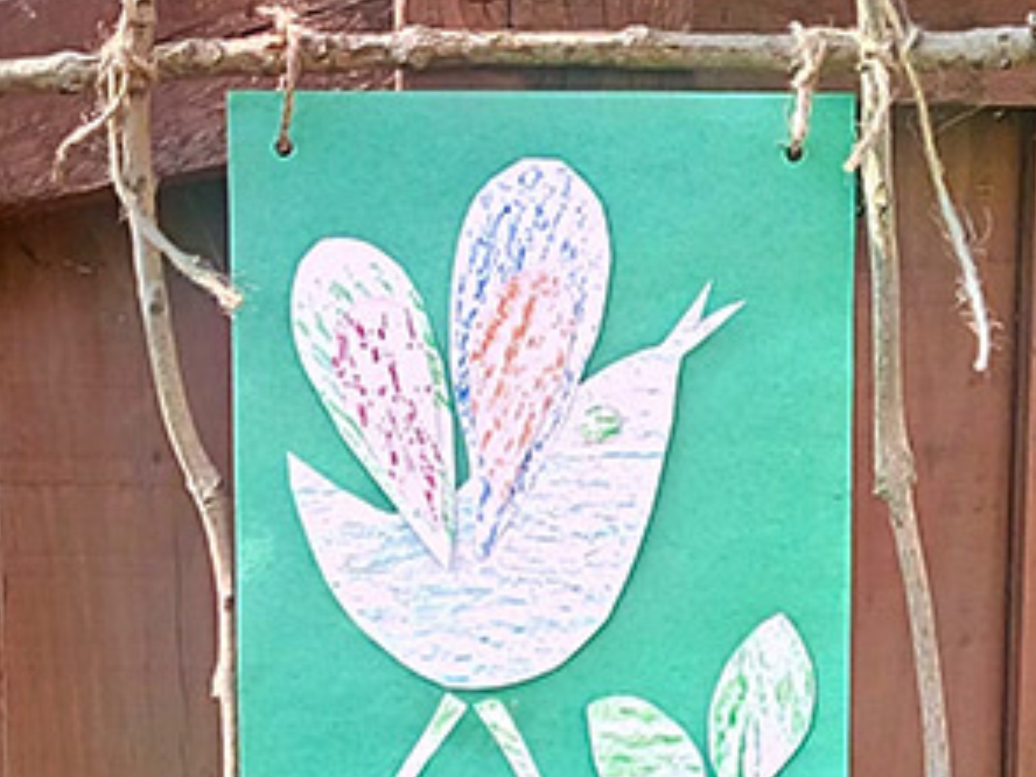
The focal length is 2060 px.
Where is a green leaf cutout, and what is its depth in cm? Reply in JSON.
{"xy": [761, 708], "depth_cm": 73.8}
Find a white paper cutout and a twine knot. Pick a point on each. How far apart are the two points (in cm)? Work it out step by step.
White paper cutout: pixel (512, 432), depth ~ 70.8 cm
Twine knot: pixel (288, 75), depth ~ 68.2 cm
Difference in the image plane ~ 14.0 cm
Depth difference = 70.8 - 68.2 = 2.6 cm
Straight-line distance = sqrt(difference in the image plane**2 + depth difference**2) = sqrt(14.0**2 + 2.6**2) = 14.2 cm
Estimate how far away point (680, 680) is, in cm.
73.5
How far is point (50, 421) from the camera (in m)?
0.852
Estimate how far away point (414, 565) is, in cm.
71.5
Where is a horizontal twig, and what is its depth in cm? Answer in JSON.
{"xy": [481, 57], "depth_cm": 72.6}
